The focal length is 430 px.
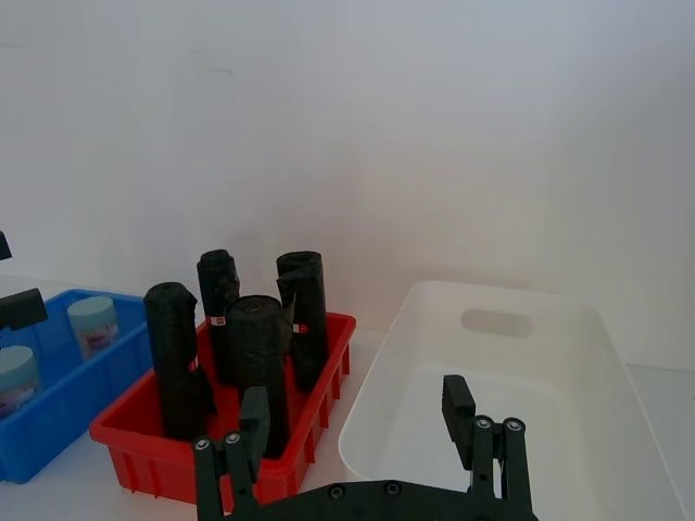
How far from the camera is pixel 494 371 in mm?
505

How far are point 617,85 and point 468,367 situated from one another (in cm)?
34.6

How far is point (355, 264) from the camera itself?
59.8cm

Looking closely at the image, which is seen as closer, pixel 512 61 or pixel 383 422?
pixel 383 422

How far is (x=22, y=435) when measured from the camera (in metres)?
0.367

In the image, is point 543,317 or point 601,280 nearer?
point 543,317

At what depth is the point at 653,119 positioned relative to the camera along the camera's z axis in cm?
44.0

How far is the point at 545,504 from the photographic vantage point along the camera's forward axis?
355 mm

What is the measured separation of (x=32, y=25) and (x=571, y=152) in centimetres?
73.7

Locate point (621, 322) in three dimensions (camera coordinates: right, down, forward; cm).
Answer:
(34.1, 7.7, 52.3)

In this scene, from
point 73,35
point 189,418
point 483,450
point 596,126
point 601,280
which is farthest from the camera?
point 73,35

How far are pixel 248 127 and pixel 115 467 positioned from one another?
0.416 m

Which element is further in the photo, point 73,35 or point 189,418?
point 73,35

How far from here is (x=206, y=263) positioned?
45.2cm

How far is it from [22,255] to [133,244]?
0.836 ft

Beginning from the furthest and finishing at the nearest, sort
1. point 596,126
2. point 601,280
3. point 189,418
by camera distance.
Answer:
point 601,280
point 596,126
point 189,418

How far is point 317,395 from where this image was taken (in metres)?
0.387

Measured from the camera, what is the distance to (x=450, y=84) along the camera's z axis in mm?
482

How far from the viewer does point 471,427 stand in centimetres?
14.1

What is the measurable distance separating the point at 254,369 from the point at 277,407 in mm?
47

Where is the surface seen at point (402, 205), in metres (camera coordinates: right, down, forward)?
(0.072, -0.071, 0.549)

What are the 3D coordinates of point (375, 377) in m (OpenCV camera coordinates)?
(0.024, 0.096, 0.353)

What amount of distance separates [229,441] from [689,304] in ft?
1.848
